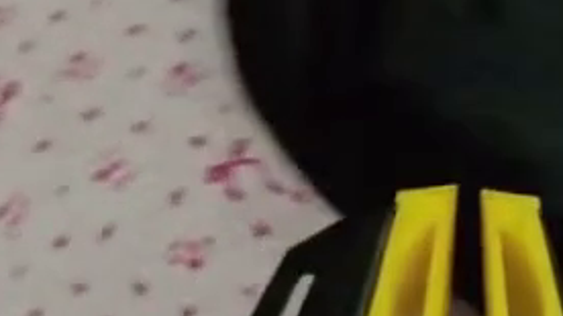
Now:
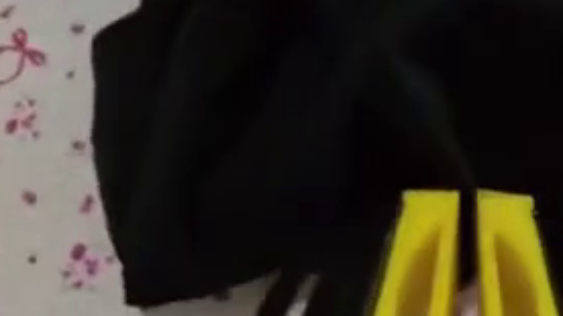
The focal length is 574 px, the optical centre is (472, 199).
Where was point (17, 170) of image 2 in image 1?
[119, 13]
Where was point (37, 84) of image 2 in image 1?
out of view
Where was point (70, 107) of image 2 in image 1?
out of view
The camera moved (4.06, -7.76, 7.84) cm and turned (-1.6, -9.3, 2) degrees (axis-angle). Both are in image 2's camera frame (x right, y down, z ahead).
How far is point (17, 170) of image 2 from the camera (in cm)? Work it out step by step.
In image 1: (119, 13)
Lens distortion: too large to triangulate
Depth by eye: about 17.4 cm
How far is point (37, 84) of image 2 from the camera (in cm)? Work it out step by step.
In image 1: out of view, so can't triangulate
Depth by eye: about 18.2 cm
